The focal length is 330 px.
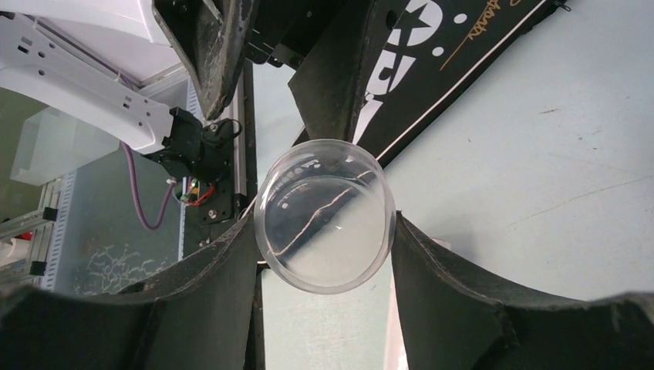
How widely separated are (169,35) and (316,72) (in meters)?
0.071

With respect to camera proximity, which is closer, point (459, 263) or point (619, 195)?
point (459, 263)

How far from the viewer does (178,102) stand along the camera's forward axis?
0.716m

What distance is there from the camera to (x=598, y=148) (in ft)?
1.258

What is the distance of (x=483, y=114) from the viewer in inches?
17.66

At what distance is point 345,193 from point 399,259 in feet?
0.106

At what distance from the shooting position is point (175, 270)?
0.086 meters

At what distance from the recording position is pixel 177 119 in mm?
485

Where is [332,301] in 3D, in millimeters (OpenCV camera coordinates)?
(4, 157, 446)

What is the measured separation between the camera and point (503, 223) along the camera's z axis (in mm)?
396

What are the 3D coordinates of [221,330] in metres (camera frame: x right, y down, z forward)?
(-0.028, 0.038, 0.086)

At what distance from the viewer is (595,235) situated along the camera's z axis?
1.173 feet

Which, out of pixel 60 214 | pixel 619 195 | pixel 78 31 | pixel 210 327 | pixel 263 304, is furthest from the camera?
pixel 60 214

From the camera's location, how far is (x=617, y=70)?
40.2 cm

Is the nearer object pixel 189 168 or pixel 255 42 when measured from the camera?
pixel 255 42

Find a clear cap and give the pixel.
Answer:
(325, 214)

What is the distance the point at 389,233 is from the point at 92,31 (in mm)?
809

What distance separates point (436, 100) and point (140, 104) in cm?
39.6
